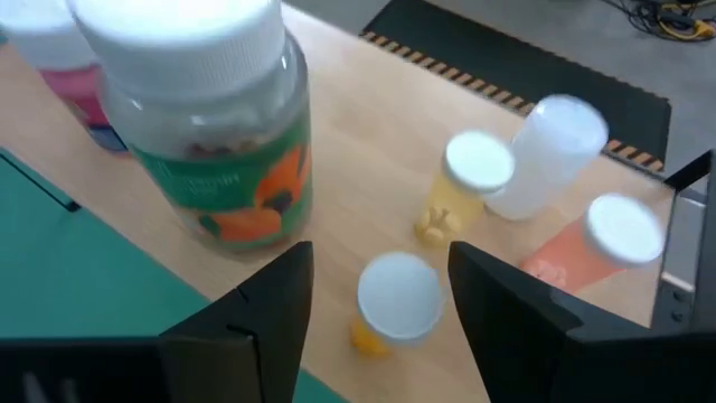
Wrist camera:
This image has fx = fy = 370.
Q1. How far do I shift left or right to line up with the yellowish bottle seen at <464, 185>?
A1. right: 0.030 m

Q2. How far do I shift left or right to line up with the pale white bottle seen at <548, 151>?
A2. right: 0.074 m

Q3. How far do I shift left or right to line up with the pinkish-orange bottle seen at <599, 245>?
A3. right: 0.076 m

Q4. How far do I shift left or right to line up with the pink bottle seen at <67, 67>?
A4. left: 0.128 m

Q5. Along the tool's pointing axis, how far past the tip is the pale white bottle seen at <548, 151>?
A5. 0.061 m

Q6. what is distance of the yellowish bottle seen at <464, 185> to the camera
A6. 0.136 m

